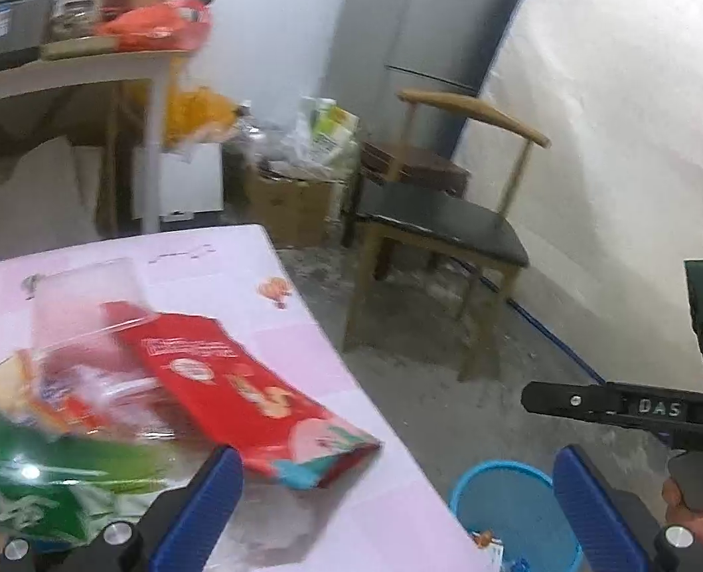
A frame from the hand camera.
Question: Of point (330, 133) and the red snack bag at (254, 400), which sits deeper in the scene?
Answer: Point (330, 133) is more distant.

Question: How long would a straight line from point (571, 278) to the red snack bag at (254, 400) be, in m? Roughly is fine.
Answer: That's roughly 1.37 meters.

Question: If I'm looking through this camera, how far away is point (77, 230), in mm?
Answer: Somewhere near 1148 millimeters.

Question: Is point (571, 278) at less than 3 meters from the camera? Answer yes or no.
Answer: Yes.

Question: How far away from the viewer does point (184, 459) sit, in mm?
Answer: The camera is 200 millimeters from point (184, 459).

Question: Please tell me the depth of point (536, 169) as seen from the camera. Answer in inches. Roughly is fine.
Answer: Point (536, 169) sits about 57 inches away.

